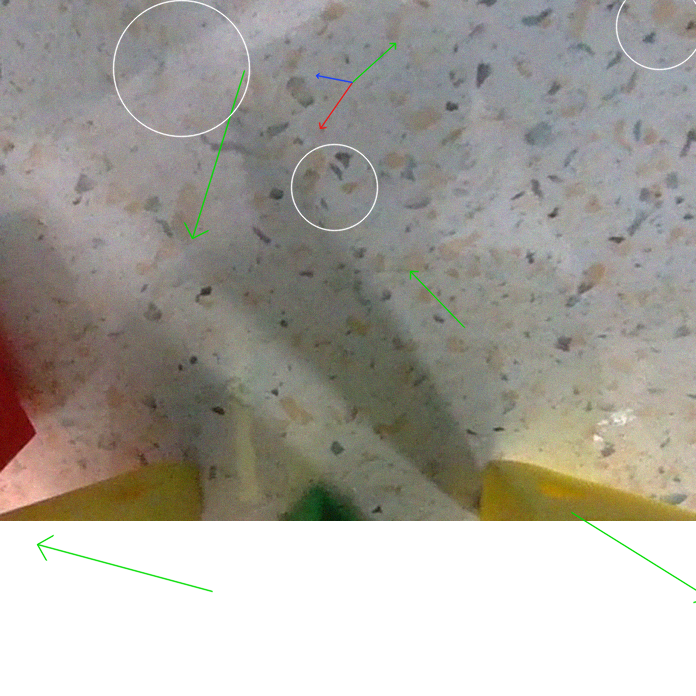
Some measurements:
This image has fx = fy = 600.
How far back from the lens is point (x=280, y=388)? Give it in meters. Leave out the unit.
0.089
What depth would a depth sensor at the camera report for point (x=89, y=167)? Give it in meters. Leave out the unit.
0.081
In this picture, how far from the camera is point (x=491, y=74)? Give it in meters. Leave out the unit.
0.078
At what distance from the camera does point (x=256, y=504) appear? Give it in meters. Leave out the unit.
0.094
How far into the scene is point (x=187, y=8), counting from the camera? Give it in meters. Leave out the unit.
0.076
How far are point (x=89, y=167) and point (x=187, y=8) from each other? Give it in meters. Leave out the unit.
0.025
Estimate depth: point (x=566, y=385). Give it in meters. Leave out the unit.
0.089
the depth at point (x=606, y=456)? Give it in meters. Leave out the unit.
0.092
